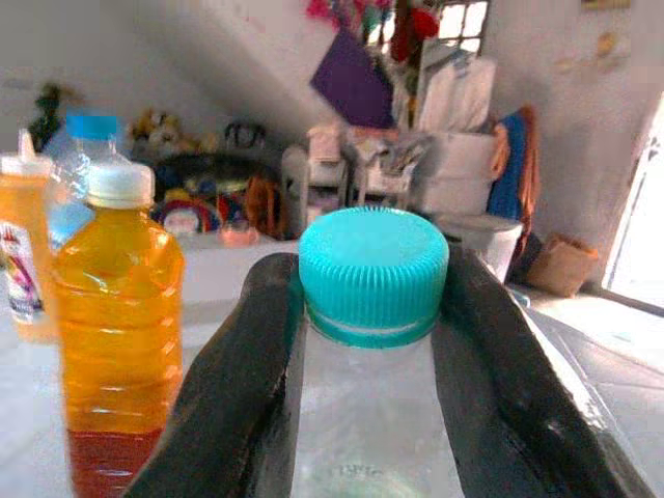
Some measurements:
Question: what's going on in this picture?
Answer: a gripper with dark fingers is holding a capped bottle over a pale surface, with more bottles to the left and a cluttered room behind.

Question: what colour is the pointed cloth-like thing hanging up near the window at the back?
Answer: it's dark purple.

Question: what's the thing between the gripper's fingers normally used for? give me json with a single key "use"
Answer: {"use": "holding liquids such as drinks"}

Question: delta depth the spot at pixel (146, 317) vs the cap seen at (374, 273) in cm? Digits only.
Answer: 11.9

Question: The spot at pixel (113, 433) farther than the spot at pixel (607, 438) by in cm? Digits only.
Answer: 15.2

